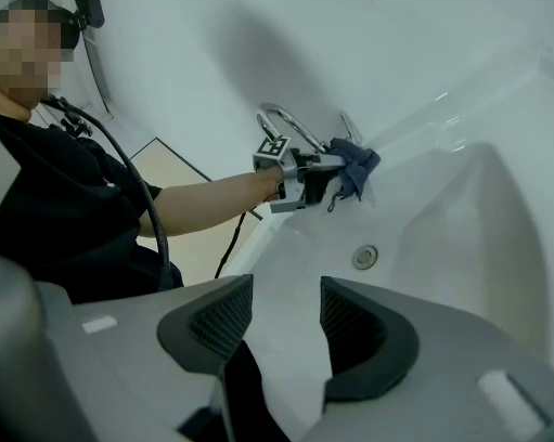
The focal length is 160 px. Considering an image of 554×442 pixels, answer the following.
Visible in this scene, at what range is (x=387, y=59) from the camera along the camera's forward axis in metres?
0.17

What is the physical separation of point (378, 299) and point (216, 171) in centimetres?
103.9

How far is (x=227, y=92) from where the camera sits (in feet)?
1.42

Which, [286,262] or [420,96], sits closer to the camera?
[420,96]

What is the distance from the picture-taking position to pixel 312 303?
1.303ft

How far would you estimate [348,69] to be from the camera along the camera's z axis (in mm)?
227

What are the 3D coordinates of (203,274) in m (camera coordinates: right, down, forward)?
(-0.452, 0.335, 0.966)

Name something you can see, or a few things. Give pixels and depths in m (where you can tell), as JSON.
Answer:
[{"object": "black cable", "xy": [150, 198]}, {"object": "cloth", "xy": [353, 165], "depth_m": 0.307}]

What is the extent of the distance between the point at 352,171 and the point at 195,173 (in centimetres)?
110.2

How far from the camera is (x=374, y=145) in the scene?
0.31 metres

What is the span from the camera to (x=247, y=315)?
0.366 feet

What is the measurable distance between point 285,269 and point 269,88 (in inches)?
21.75

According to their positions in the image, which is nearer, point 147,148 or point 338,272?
point 338,272

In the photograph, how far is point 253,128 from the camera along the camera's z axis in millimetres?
512

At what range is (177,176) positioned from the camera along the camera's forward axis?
104.4cm

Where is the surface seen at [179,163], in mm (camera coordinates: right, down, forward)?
(-723, -405, 1065)

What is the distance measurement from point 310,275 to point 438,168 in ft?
1.33

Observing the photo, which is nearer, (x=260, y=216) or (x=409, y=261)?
(x=409, y=261)
